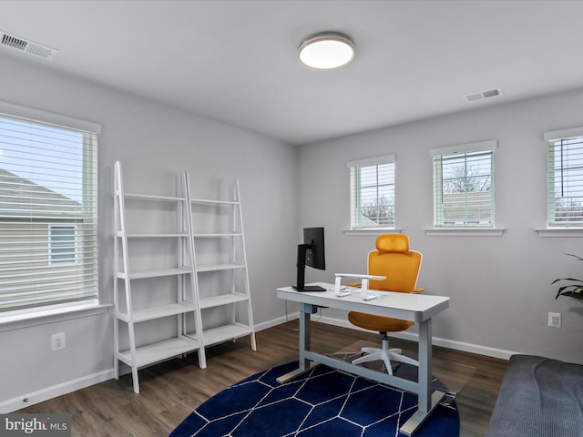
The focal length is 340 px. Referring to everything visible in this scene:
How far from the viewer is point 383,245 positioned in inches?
128

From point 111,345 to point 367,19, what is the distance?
10.2 ft

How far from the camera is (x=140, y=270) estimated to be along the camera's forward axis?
3.10m

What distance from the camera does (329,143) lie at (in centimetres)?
461

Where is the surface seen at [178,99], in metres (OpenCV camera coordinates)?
(-1.06, -1.11, 3.21)

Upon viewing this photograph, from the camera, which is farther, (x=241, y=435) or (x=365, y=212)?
(x=365, y=212)

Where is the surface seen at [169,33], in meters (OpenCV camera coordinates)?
(-0.75, -1.15, 2.13)

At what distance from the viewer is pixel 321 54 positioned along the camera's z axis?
2.27 meters

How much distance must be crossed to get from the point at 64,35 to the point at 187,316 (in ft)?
8.31

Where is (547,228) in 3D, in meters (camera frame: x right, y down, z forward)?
(2.29, 0.09, 3.07)

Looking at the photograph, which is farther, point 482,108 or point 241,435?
point 482,108

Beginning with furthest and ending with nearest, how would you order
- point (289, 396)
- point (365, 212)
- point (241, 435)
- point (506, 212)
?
point (365, 212) > point (506, 212) > point (289, 396) > point (241, 435)

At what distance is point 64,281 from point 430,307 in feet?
8.87

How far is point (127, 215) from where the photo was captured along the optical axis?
3027mm

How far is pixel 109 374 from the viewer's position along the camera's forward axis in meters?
2.85

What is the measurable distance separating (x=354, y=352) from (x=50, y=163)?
314 cm

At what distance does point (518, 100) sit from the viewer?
3.22 m

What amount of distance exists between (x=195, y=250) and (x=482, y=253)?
9.51 feet

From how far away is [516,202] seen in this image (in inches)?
128

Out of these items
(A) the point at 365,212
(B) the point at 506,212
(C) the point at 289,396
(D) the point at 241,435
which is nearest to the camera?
(D) the point at 241,435

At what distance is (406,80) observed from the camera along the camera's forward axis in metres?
2.81

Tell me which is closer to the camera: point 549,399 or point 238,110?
point 549,399

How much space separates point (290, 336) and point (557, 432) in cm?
260
